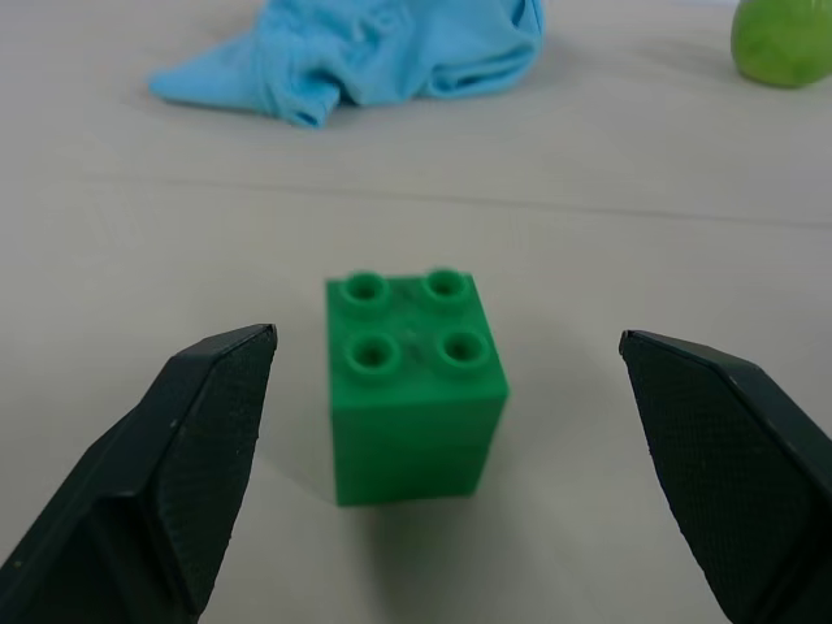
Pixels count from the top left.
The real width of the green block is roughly 1.2 inches.
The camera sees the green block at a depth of 3.5 inches.
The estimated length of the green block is 1.9 inches.
